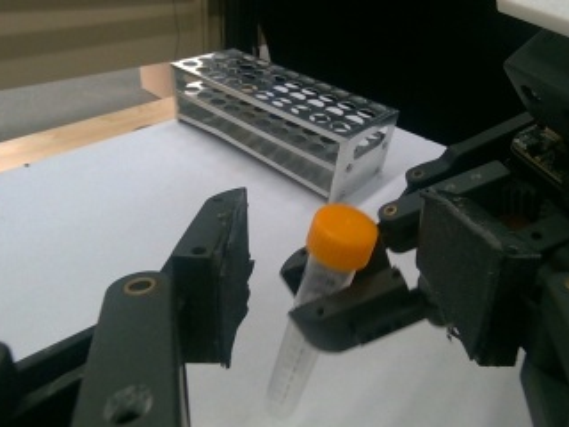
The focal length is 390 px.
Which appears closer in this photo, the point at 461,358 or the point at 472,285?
the point at 472,285

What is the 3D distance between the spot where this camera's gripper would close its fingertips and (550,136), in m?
0.085

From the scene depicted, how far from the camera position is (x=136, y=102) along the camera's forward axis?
211.4cm

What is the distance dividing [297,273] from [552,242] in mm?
84

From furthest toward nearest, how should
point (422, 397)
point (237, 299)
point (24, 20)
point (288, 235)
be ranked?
point (24, 20), point (288, 235), point (422, 397), point (237, 299)

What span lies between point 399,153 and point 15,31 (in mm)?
1361

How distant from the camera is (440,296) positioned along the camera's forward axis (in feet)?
0.306

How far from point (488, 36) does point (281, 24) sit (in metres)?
0.762

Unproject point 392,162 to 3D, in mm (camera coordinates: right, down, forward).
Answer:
(127, -60, 453)

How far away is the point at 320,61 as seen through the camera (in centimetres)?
130.9

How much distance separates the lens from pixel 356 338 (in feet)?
0.403

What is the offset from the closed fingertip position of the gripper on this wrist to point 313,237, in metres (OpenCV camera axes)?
(-0.004, 0.006, 0.010)

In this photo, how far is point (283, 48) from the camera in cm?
143.8

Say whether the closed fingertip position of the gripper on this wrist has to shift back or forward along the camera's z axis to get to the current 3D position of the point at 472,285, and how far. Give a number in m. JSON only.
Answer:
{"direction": "back", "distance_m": 0.033}

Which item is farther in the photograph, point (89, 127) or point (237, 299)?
point (89, 127)

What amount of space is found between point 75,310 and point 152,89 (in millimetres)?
2190

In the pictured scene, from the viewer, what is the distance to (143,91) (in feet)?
7.343

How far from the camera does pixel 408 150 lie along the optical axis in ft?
1.581

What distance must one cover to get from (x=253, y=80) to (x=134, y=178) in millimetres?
165

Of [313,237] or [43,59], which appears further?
[43,59]

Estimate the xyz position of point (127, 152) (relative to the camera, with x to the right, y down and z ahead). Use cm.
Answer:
(-17.0, -6.7, 42.2)

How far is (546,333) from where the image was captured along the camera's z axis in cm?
6.5

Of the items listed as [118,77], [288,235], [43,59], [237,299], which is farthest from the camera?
[118,77]

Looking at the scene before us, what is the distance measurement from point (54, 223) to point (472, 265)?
13.23 inches

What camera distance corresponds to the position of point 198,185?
38.4 centimetres

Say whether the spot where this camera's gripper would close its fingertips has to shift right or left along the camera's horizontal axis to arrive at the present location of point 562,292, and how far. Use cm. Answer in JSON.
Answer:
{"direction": "right", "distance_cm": 3.5}

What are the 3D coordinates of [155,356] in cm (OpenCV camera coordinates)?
(-1.9, 2.1, 5.6)
